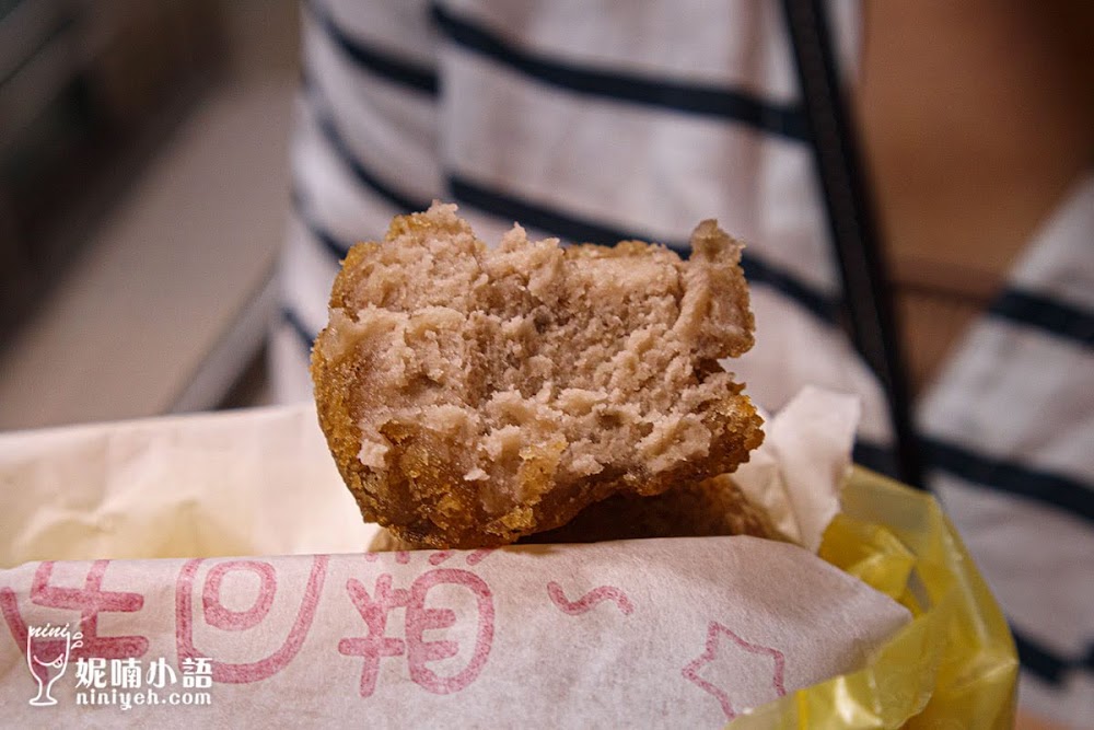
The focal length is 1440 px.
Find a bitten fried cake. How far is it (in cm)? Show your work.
Location: (528, 378)
Edge pixels: (315, 397), (752, 342)
Apparent size = √((752 - 315)² + (397 - 342)²) = 440 px
Real size ≈ 4.8 cm
Distance = focal length · real size / apparent size = 1440 · 4.8 / 440 = 15.7 cm
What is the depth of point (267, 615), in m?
0.153
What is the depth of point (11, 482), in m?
0.179
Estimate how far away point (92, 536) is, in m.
0.181
